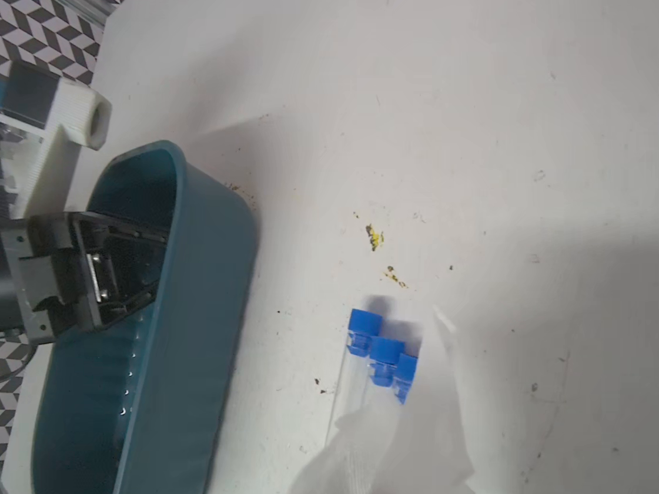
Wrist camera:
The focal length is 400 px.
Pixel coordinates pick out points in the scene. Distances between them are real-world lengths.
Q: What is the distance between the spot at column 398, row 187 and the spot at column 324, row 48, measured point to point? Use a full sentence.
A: The spot at column 324, row 48 lies at a distance from the spot at column 398, row 187 of about 12cm.
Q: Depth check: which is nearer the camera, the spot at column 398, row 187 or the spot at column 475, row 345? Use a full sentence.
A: Of the spot at column 398, row 187 and the spot at column 475, row 345, the one in front from the camera's view is the spot at column 475, row 345.
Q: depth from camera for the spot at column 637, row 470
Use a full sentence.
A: In this image, the depth of the spot at column 637, row 470 is roughly 12cm.
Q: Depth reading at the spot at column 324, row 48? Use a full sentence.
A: From the lens, the spot at column 324, row 48 is about 28cm away.
